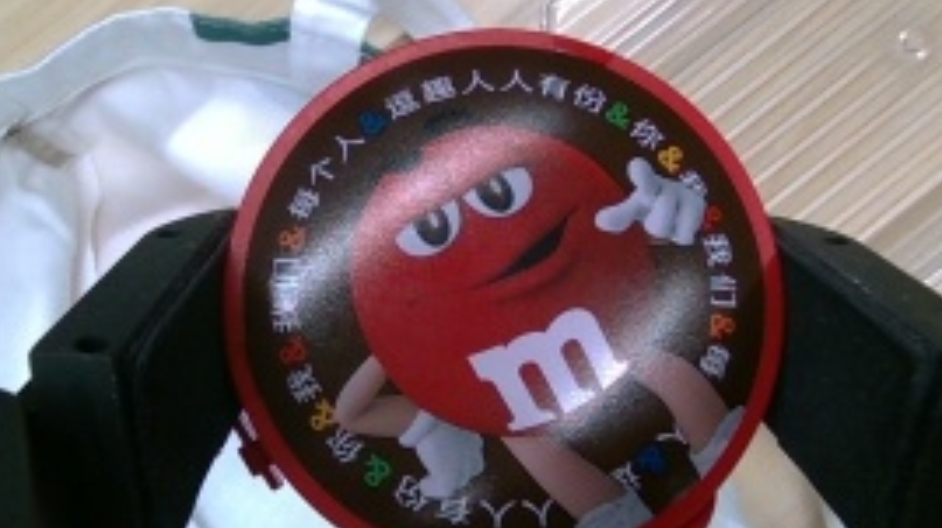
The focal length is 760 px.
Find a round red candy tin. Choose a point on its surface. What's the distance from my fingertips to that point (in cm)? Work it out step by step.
Where the fingertips would meet: at (509, 316), depth ≈ 11.4 cm
Round red candy tin: at (502, 264), depth ≈ 8.9 cm
Forward = object depth − fingertip depth = 8.9 − 11.4 = -2.5 cm
Right of the fingertips ≈ -0.3 cm
Down from the fingertips ≈ -0.8 cm
Straight-line distance = √(forward² + right² + down²) = √((-2.5)² + (-0.3)² + (-0.8)²) = 2.6 cm
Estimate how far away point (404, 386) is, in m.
0.088
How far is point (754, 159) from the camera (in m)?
0.297
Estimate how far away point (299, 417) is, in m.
0.088
